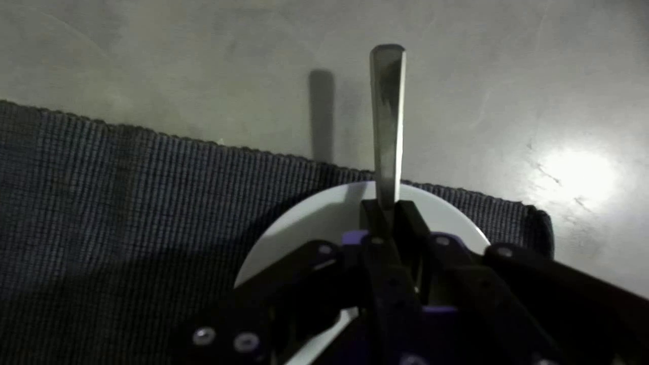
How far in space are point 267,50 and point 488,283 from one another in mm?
154

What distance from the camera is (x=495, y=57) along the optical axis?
0.687ft

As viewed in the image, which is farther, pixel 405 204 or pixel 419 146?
pixel 419 146

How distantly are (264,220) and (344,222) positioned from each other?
0.039 m

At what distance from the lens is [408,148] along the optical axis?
0.199 meters

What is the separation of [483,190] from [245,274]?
0.133m

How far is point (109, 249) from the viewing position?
17.3 cm

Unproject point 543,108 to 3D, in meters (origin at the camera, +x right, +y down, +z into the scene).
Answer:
(0.123, -0.043, 0.211)

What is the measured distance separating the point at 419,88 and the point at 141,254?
163 millimetres

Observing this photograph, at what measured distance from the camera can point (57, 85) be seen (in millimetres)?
181

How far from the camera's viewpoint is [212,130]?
7.40 inches

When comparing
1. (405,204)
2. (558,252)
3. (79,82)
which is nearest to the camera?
(405,204)

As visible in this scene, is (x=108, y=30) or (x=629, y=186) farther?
(x=629, y=186)

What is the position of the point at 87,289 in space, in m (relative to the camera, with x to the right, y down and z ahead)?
(-0.108, 0.048, 0.170)

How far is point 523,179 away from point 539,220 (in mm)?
24

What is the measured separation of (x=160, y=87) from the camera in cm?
18.6

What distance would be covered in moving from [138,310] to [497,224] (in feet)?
0.597

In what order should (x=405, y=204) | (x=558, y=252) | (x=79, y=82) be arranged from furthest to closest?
(x=558, y=252) → (x=79, y=82) → (x=405, y=204)

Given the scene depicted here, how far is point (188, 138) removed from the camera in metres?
0.184

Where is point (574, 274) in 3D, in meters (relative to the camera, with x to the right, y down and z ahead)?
(0.074, 0.027, 0.110)

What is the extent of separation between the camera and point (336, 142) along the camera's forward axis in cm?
19.5

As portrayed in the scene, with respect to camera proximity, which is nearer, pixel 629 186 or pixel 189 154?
pixel 189 154

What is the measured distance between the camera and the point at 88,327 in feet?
0.553
